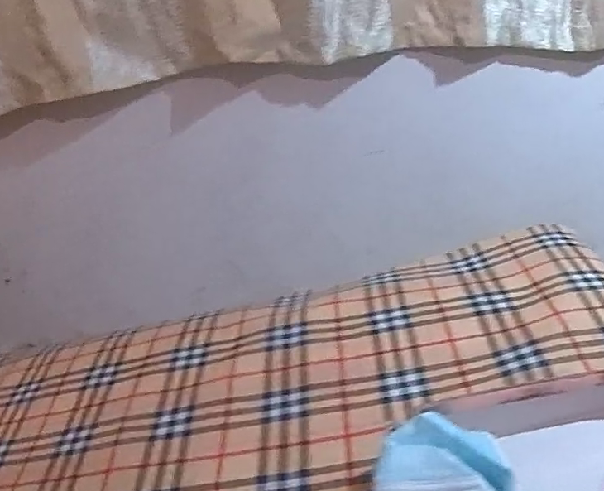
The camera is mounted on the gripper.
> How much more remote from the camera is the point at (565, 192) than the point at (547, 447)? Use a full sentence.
Seen from the camera, the point at (565, 192) lies further off than the point at (547, 447) by about 0.675 metres.
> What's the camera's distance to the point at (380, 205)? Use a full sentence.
The point at (380, 205) lies at roughly 1.102 metres from the camera.
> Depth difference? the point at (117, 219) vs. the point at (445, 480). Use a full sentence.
Depth-wise, the point at (117, 219) exceeds the point at (445, 480) by 0.835 metres.
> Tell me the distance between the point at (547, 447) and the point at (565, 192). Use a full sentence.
The point at (547, 447) and the point at (565, 192) are 0.780 metres apart.
